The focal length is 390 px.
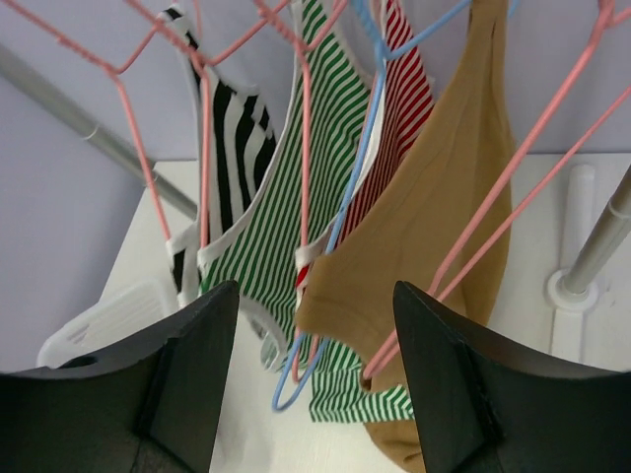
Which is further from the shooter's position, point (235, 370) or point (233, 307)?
point (235, 370)

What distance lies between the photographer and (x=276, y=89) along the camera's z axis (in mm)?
580

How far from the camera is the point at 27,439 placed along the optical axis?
48 millimetres

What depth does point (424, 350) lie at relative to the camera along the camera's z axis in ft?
0.360

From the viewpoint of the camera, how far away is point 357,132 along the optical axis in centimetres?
42.1

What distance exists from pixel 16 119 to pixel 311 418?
0.707 m

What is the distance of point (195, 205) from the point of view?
1.873 ft

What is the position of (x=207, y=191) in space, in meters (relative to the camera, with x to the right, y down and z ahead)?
(-0.100, -0.044, 0.344)

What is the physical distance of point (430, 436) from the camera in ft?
0.343

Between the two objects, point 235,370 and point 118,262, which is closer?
point 235,370

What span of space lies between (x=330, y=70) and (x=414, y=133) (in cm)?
10.2

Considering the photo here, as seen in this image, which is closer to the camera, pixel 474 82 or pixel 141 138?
pixel 474 82

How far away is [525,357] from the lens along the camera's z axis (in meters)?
0.078

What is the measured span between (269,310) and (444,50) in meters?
0.363

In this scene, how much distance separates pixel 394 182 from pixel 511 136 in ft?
0.641

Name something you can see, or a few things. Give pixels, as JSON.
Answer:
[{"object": "blue hanger", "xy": [297, 385]}, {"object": "pink hanger", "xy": [476, 217]}]

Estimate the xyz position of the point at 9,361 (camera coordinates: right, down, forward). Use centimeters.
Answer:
(-56.0, 21.7, 68.9)

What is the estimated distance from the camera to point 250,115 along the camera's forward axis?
1.596 feet
